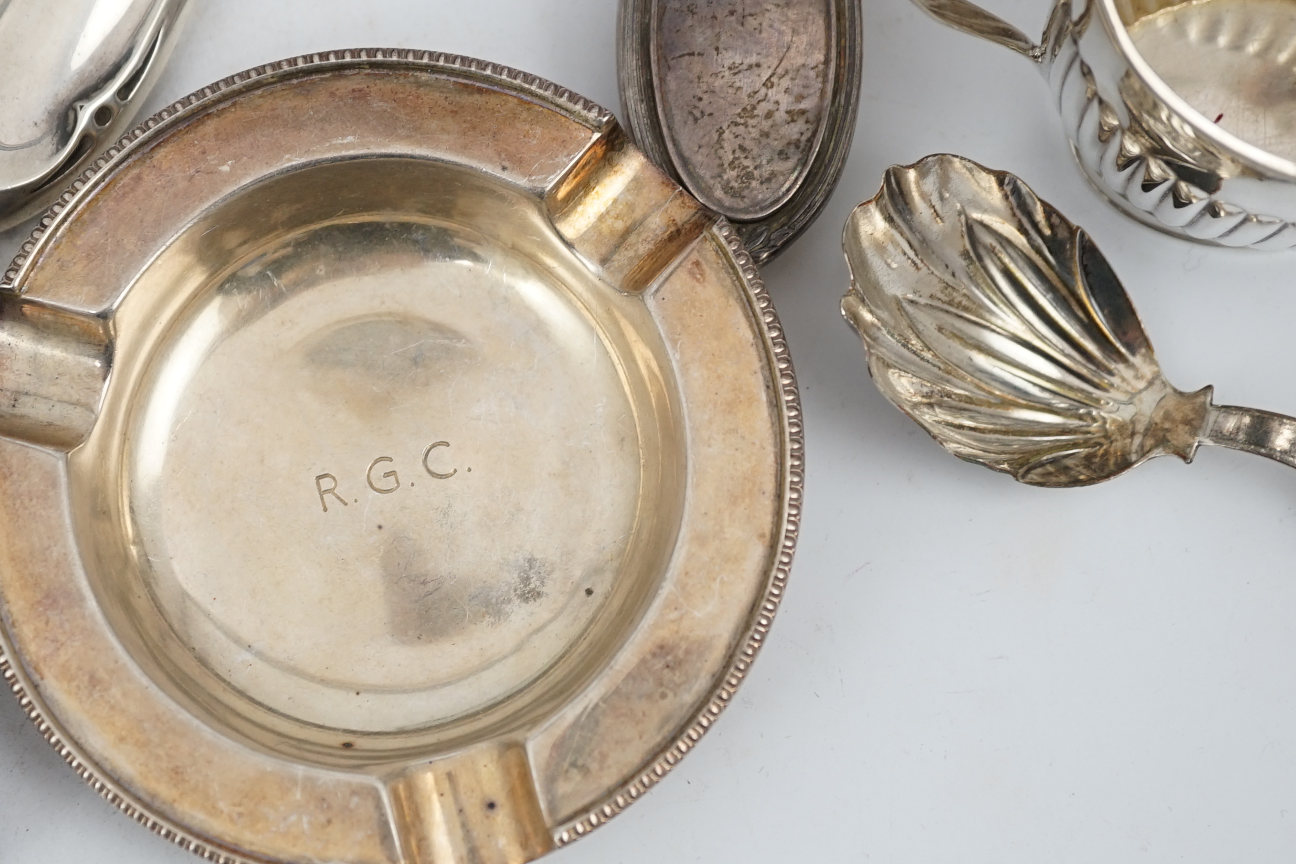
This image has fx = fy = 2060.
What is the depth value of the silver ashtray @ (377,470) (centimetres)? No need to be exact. 26 cm
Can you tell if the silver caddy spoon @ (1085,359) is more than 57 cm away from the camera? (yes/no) No
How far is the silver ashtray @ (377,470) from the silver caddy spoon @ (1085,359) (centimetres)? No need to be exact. 9 cm
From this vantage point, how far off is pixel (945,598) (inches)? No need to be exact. 11 in
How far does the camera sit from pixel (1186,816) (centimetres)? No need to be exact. 27 cm
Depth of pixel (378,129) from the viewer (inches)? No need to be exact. 10 in
